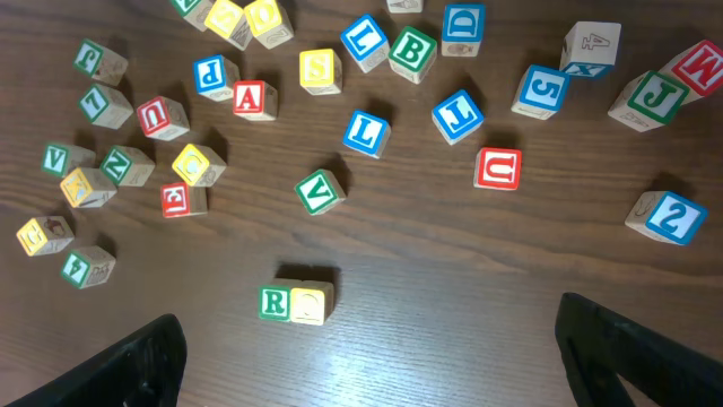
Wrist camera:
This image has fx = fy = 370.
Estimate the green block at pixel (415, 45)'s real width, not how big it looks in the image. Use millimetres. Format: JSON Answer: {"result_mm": 30}
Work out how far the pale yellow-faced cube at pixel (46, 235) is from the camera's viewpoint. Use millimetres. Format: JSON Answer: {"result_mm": 374}
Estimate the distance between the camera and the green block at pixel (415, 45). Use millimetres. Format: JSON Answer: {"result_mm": 293}
